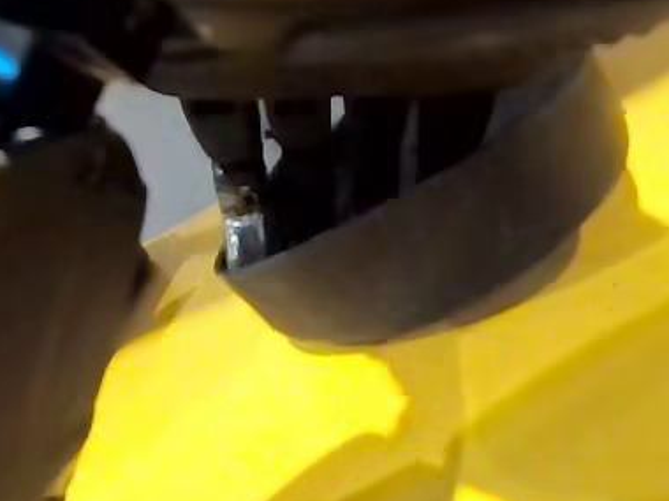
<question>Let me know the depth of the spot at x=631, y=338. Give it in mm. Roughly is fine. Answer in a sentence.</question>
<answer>Measured from the camera, the spot at x=631, y=338 is 123 mm away.</answer>
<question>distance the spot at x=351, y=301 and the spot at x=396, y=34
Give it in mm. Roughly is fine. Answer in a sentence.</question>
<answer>The direct distance between the spot at x=351, y=301 and the spot at x=396, y=34 works out to 56 mm.</answer>
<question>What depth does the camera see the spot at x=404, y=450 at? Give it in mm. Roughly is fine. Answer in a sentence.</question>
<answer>The camera is separated from the spot at x=404, y=450 by 127 mm.</answer>
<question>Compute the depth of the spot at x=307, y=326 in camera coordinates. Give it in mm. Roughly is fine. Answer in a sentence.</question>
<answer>From where the picture was taken, the spot at x=307, y=326 is about 112 mm away.</answer>
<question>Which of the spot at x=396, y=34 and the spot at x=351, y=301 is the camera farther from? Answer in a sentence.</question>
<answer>Given the spot at x=396, y=34 and the spot at x=351, y=301, the farther one from the lens is the spot at x=351, y=301.</answer>
